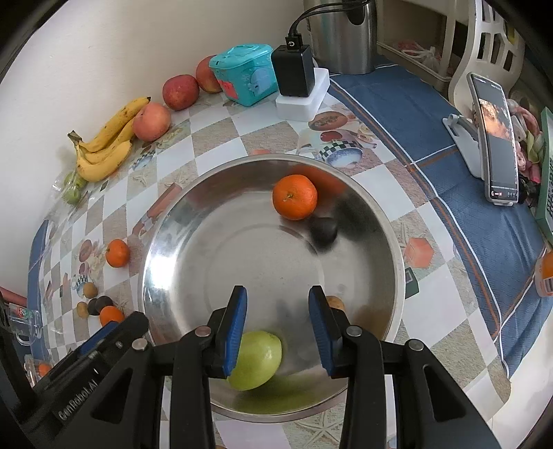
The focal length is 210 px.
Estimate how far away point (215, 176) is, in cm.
20.0
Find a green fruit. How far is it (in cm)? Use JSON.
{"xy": [258, 359], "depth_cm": 12.9}
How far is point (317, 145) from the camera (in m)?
0.226
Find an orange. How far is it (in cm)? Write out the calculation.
Position in the image: (294, 201)
Edges: (284, 176), (305, 218)
Size in the image = √((305 - 284)² + (218 - 176)²) = 47 px
Physical size ≈ 4.0 cm
Distance = focal length × physical size / size in the image = 210 × 4.0 / 47 = 17.9 cm
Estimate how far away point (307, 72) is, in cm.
18.9
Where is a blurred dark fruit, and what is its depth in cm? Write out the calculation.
Position in the image: (323, 229)
Edges: (320, 252), (323, 217)
Size in the image = √((323 - 320)² + (252 - 217)²) = 35 px
Physical size ≈ 3.1 cm
Distance = focal length × physical size / size in the image = 210 × 3.1 / 35 = 18.6 cm
